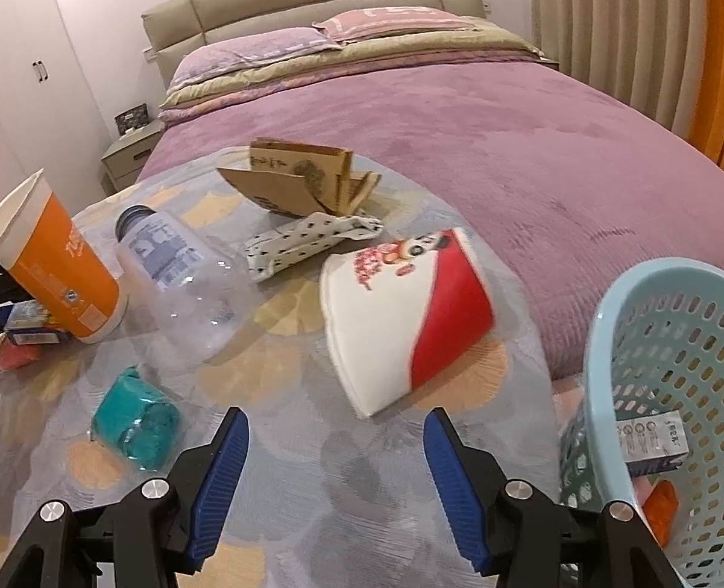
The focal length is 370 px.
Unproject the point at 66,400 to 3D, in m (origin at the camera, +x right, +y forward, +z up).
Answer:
(-0.196, 0.182, -0.067)

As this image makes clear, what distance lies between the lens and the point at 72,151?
1.399 meters

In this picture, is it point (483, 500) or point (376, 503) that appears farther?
point (376, 503)

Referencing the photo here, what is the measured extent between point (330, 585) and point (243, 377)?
0.360 feet

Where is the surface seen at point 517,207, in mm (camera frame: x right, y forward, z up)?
(250, 552, 142)

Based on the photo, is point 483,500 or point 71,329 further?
point 71,329

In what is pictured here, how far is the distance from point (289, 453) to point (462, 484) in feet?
0.306

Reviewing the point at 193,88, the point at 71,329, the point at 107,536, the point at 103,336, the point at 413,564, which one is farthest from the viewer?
the point at 193,88

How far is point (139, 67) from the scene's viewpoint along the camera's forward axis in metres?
1.610

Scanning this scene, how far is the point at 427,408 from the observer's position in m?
0.157

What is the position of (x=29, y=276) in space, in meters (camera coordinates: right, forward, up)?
(-0.182, 0.144, 0.015)

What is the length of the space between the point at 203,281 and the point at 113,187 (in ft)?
7.382

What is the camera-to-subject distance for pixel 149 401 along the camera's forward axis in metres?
0.148

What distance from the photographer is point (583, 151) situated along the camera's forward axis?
0.688 metres

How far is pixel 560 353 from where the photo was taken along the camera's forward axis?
39.8cm

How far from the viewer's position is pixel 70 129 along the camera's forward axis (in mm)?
1388

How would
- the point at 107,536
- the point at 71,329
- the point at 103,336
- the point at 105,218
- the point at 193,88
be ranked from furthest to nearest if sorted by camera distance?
the point at 193,88 > the point at 105,218 > the point at 103,336 > the point at 71,329 > the point at 107,536

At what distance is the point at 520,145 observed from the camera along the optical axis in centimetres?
71.1

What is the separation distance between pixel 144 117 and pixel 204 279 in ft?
7.497

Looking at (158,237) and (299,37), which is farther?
(299,37)

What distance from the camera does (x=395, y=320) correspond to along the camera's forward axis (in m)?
0.151

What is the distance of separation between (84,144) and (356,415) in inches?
87.98

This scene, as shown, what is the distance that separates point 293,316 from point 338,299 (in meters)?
0.041
